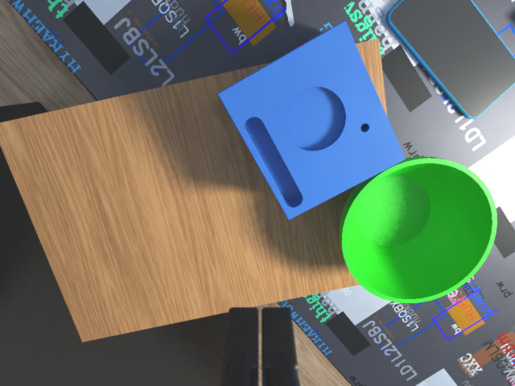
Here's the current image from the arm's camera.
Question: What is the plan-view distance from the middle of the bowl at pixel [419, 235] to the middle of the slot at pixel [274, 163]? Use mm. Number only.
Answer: 160

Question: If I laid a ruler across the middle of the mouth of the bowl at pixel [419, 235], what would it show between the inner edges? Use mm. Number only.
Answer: 142

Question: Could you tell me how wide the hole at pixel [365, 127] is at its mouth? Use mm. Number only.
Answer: 7

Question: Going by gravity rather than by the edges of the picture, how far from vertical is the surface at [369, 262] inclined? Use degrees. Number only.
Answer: 29

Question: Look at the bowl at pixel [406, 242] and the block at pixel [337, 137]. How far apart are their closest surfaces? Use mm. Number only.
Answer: 5

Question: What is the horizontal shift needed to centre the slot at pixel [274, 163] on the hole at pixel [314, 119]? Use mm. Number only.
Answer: 50

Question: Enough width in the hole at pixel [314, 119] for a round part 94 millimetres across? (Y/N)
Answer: N

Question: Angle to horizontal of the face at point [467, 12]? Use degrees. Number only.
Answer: 0

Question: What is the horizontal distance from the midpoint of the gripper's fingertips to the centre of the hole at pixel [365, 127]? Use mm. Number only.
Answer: 103

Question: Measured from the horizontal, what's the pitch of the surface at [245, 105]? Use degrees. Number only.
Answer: 0

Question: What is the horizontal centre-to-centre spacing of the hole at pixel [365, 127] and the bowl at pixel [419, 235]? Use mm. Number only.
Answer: 123

